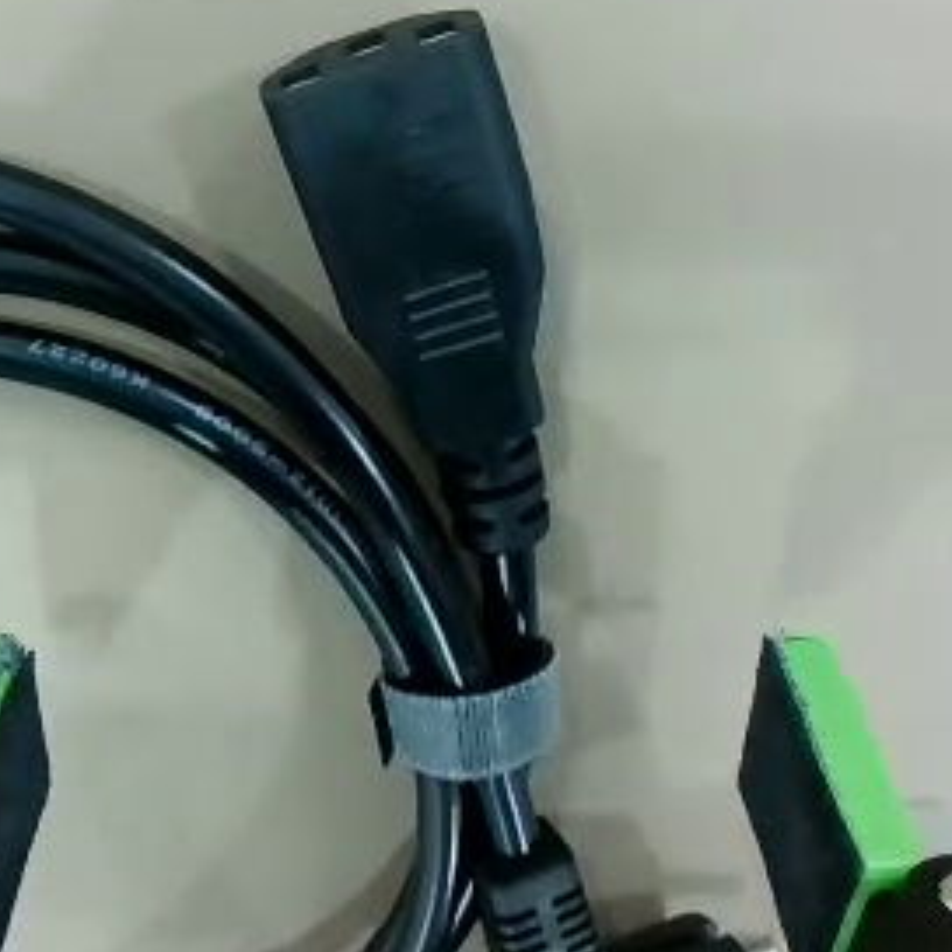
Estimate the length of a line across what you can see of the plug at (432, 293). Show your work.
Real size ≈ 2.1 cm
Edge pixels: (349, 323), (540, 255)
Size in pixels = √((540 - 349)² + (323 - 255)²) = 203 px
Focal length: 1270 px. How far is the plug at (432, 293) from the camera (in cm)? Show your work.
Depth = focal length · real size / size in pixels = 1270 · 2.1 / 203 = 13.1 cm
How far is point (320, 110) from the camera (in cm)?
12.2
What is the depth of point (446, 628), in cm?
14.4
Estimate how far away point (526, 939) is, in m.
0.153
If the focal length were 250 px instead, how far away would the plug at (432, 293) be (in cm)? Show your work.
Depth = focal length · real size / size in pixels = 250 · 2.1 / 203 = 2.6 cm
